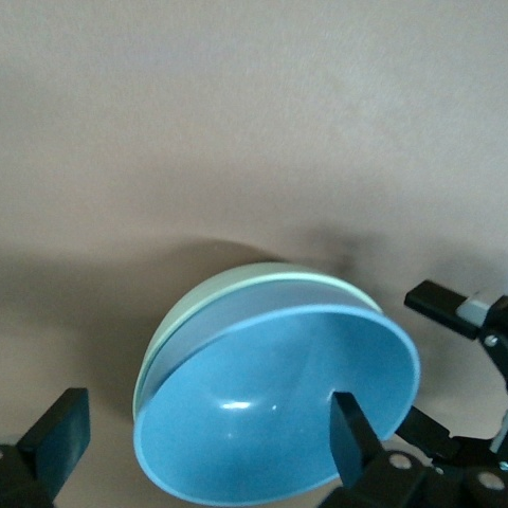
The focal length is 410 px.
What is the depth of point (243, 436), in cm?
24.1
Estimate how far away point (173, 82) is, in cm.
18.6
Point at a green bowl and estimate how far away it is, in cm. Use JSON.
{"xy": [259, 272], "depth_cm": 19.0}
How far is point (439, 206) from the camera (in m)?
0.242
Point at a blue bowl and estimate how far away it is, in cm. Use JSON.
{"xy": [274, 414], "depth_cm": 25.0}
